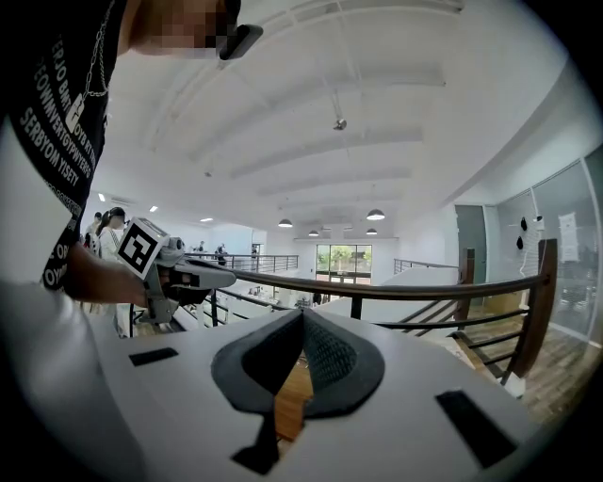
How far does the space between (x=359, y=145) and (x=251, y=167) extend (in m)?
3.33

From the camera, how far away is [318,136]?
115.20 inches

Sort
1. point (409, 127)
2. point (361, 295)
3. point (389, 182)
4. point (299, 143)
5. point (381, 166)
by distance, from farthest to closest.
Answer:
1. point (389, 182)
2. point (381, 166)
3. point (299, 143)
4. point (409, 127)
5. point (361, 295)

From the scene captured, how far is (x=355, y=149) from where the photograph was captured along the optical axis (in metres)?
3.17

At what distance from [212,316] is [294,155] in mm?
4020

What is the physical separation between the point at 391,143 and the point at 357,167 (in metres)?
1.28

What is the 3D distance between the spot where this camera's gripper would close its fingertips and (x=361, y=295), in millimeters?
795

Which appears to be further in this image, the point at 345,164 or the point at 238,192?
the point at 238,192

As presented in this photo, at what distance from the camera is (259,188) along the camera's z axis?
5.58 meters

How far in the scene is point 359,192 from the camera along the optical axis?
5.31 m

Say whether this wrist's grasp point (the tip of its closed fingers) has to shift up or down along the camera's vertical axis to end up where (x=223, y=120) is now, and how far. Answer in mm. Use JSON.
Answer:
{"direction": "up", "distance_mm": 2603}

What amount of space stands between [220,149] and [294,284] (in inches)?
162.91

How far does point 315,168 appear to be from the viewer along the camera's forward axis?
4.19m

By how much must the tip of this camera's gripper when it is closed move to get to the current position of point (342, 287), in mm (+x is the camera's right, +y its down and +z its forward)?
(250, 233, 717)

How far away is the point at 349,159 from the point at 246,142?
2.81 m

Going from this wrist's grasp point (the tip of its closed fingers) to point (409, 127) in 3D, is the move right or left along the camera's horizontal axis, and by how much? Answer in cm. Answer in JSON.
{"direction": "right", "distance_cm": 232.7}

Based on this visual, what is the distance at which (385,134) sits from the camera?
2521 millimetres

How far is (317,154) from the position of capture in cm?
353.8

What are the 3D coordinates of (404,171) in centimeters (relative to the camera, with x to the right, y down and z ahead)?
(325.4, -219.8, 369.6)

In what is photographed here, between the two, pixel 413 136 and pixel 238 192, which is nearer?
pixel 413 136

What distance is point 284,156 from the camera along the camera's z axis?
3709 mm

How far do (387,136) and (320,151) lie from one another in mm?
1708

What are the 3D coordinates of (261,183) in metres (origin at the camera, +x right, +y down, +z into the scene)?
(-1.585, -2.231, 5.164)

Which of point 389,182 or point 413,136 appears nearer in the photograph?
point 413,136

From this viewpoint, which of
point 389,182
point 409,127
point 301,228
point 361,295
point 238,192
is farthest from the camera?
point 301,228

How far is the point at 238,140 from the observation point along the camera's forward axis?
2965 millimetres

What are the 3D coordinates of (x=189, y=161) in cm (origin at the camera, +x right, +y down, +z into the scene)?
(-343.3, -242.2, 333.0)
